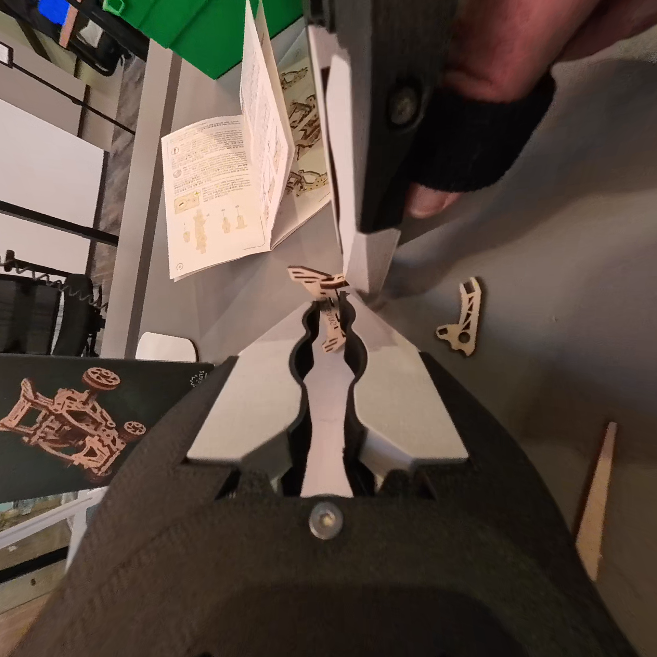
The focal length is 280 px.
Given the surface at (576, 316) and the surface at (24, 608), return the one farther from the camera. Use a full sentence.
=> Of the surface at (576, 316) and the surface at (24, 608), the more distant from the viewpoint is the surface at (24, 608).
how far away is the surface at (487, 293) from the surface at (85, 519)
Use a full sentence.
=> From the surface at (85, 519) to the surface at (487, 293) it is 25.6 inches.
How far is the surface at (567, 454) from the surface at (359, 138)? Use a full sentence.
=> A string stretched from the surface at (567, 454) to the surface at (359, 138) would measure 5.0 inches.
Is the surface at (487, 293) further away from the camera than the surface at (567, 454)?
=> yes
